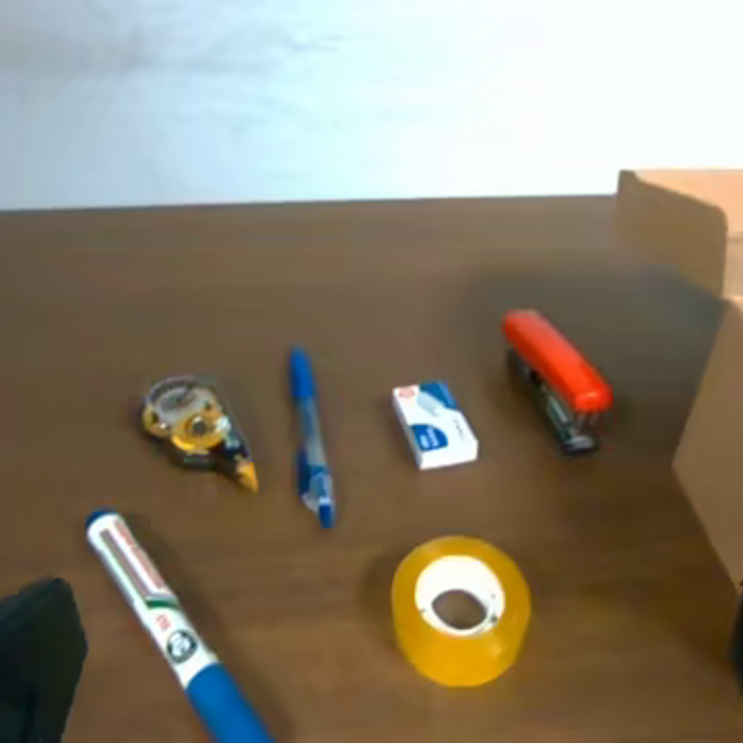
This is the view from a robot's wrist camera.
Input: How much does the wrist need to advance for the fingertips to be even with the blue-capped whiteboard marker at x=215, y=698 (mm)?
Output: 89 millimetres
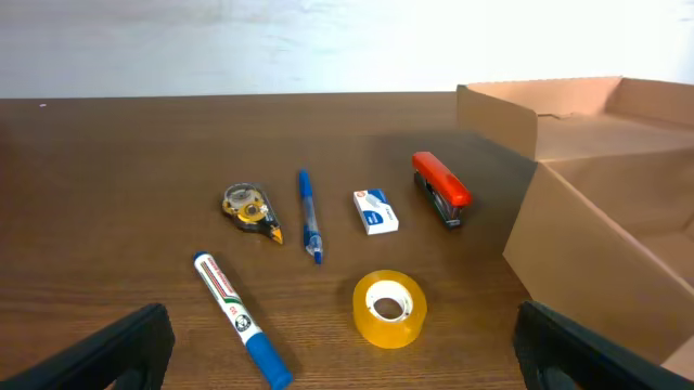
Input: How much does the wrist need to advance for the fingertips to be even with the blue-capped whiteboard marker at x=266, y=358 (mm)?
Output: 90 millimetres
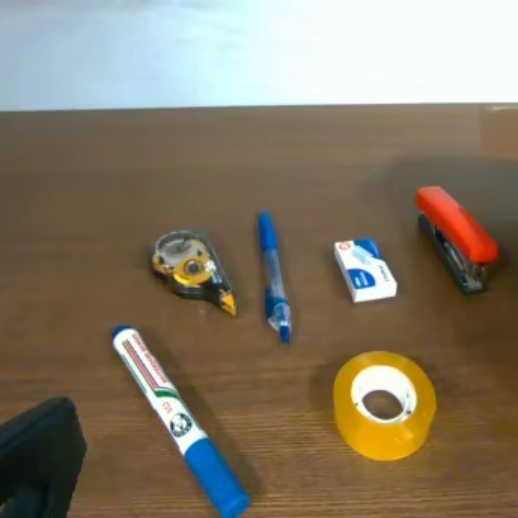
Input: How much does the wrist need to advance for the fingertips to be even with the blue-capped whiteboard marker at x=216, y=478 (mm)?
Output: 87 millimetres
